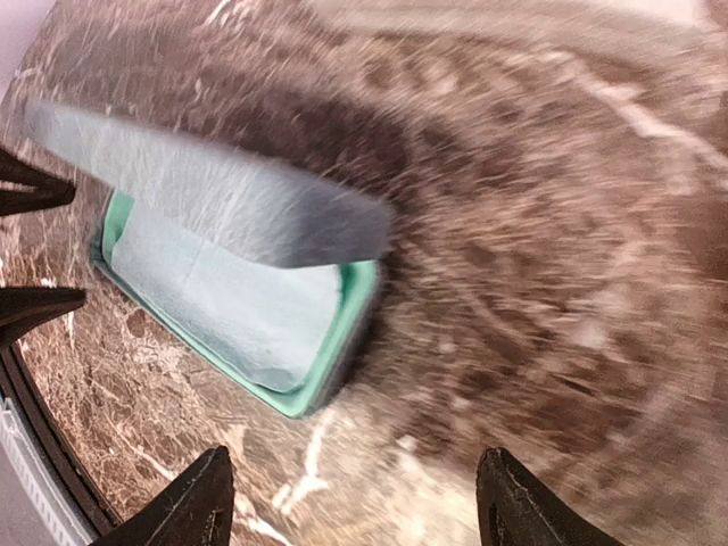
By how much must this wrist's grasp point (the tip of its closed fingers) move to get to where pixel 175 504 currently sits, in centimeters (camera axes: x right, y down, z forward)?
(-3.7, -0.4, -2.8)

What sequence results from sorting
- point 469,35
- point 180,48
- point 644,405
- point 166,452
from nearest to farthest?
1. point 644,405
2. point 469,35
3. point 166,452
4. point 180,48

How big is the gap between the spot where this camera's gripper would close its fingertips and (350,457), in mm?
52

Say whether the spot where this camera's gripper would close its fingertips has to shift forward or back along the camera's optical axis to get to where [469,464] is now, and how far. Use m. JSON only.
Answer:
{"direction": "forward", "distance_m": 0.032}

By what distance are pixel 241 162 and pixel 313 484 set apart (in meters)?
0.132

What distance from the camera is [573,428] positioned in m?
0.115

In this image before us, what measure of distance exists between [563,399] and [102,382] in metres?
0.241

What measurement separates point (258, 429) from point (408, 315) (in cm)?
8.2

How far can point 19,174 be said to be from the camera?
5.90 inches

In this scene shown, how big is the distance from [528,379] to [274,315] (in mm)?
99

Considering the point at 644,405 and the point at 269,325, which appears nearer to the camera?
the point at 644,405

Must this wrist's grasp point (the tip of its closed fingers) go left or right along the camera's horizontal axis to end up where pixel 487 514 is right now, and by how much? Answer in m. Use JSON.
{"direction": "right", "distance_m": 0.036}

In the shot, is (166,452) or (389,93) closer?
(389,93)

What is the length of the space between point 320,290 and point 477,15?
12.5cm

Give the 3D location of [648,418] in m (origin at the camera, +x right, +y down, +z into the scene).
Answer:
(0.105, 0.051, 0.105)

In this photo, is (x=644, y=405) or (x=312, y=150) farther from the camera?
(x=312, y=150)

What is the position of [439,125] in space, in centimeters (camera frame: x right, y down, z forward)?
(3.4, -5.8, 14.2)

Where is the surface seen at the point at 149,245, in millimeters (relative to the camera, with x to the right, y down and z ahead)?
(-107, -15, 186)

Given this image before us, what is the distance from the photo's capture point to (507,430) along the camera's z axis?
12.3 centimetres

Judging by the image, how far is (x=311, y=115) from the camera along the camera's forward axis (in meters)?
0.163

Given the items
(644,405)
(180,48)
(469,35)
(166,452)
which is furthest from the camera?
(180,48)

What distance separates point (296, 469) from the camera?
149 millimetres

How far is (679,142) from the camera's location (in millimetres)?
107

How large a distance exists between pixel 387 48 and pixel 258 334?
0.446 feet

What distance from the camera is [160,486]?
0.176 meters

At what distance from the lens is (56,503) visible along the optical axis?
214mm

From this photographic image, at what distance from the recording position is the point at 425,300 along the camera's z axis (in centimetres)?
13.8
